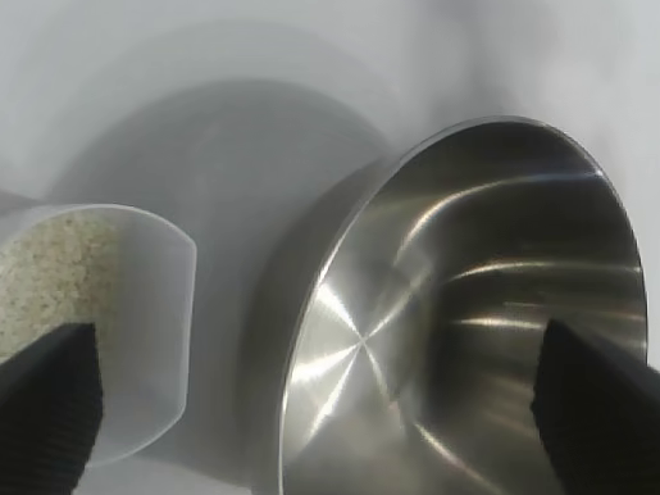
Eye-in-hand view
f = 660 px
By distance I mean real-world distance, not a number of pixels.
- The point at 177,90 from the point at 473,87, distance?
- Approx. 0.185 m.
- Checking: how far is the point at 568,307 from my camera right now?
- Approx. 0.326 m.
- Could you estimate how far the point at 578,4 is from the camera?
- Approx. 0.446 m.
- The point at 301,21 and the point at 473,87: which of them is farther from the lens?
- The point at 473,87.
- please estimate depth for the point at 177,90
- Approx. 0.285 m.
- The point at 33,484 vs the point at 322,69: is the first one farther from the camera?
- No.
